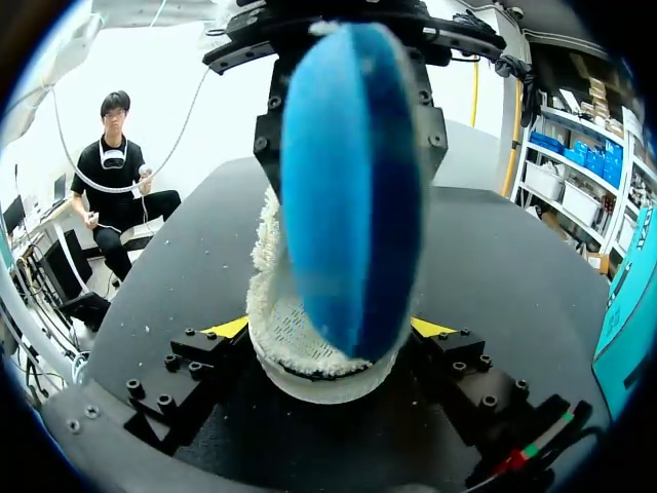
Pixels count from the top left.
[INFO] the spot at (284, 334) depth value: 6.9 cm.
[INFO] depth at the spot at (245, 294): 14.3 cm.
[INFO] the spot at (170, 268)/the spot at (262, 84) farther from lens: The spot at (262, 84).
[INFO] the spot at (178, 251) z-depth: 18.4 cm.
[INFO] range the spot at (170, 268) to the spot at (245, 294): 9.0 cm.
